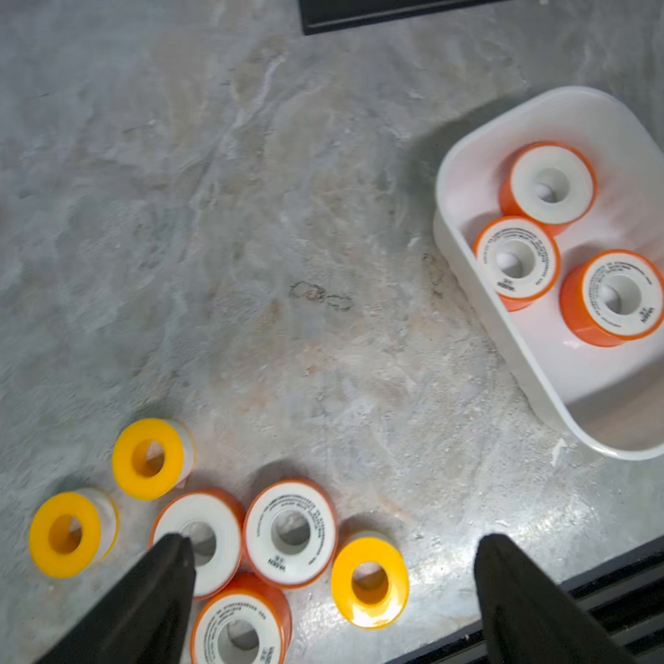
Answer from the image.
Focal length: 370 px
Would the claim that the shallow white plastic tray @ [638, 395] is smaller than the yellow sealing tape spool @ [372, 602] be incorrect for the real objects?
yes
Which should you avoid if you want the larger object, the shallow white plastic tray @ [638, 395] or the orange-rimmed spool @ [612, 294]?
the orange-rimmed spool
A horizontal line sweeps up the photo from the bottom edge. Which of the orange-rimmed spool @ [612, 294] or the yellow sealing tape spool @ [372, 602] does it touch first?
the yellow sealing tape spool
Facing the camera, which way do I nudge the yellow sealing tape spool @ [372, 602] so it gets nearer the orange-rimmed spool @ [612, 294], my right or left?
left
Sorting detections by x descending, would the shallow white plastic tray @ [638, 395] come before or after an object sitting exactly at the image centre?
before
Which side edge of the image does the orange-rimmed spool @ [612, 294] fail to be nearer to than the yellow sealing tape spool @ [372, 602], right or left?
left
